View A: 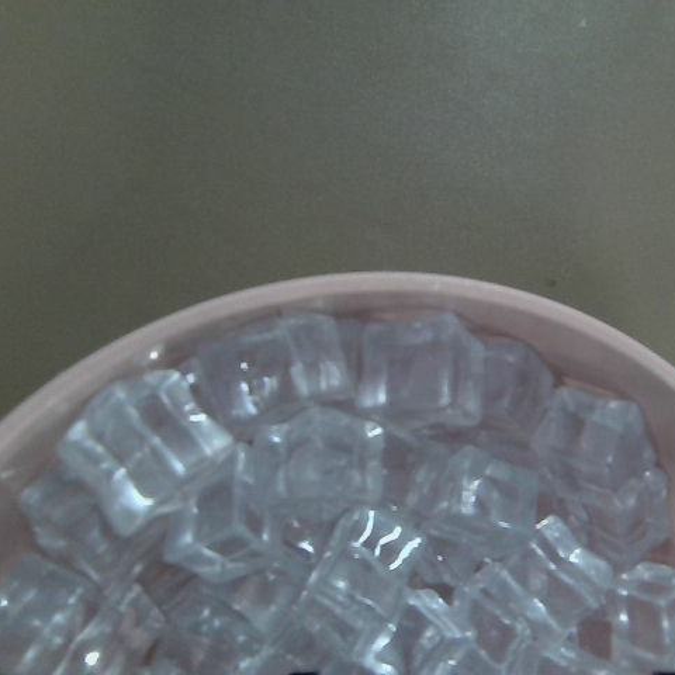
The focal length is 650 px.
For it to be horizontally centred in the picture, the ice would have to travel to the right.
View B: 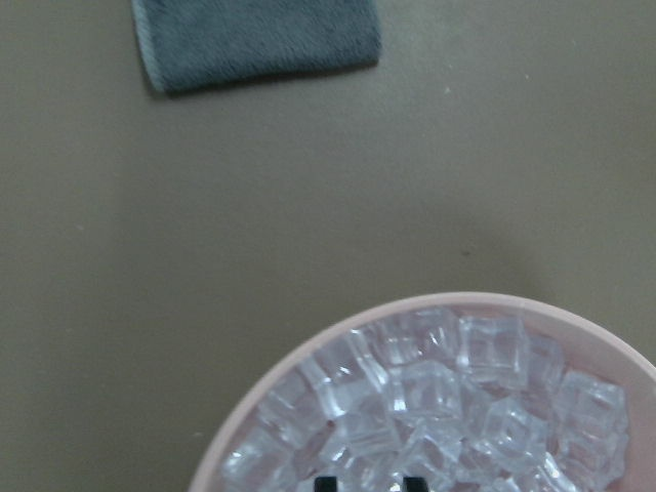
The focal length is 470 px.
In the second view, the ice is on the right.
